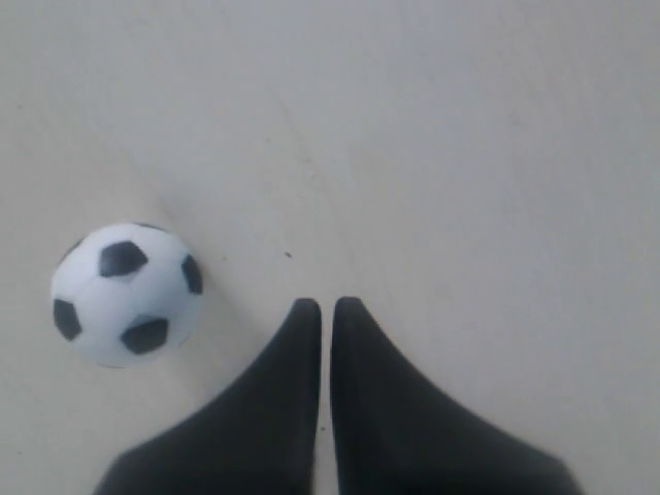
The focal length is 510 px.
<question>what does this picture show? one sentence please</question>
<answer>a small black and white soccer ball sits on a plain pale surface, with the dark fingers of a gripper reaching in from the bottom.</answer>
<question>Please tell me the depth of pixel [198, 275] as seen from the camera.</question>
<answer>About 13.3 centimeters from the camera.</answer>
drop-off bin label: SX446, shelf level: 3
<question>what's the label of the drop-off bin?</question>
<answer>it's SX446</answer>
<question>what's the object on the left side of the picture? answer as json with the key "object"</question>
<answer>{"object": "soccer ball"}</answer>
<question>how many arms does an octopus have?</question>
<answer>an octopus has eight arms.</answer>
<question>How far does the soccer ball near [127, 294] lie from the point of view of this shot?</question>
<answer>11.5 centimeters or so.</answer>
